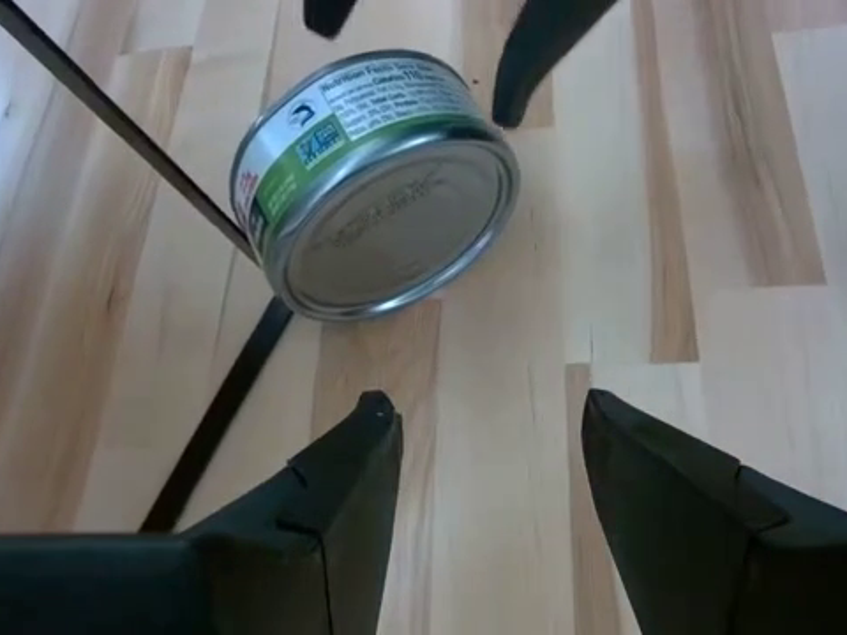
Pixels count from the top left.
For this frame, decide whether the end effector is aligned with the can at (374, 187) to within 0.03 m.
No.
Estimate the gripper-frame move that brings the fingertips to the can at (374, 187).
Left 0.027 m / up 0.038 m / forward 0.056 m.
